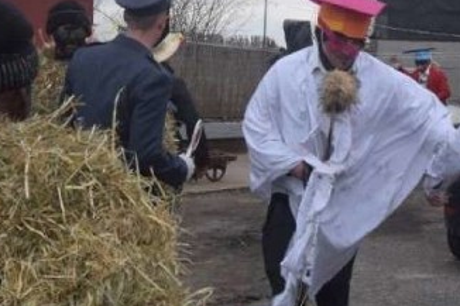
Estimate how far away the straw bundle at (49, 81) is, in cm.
625.8
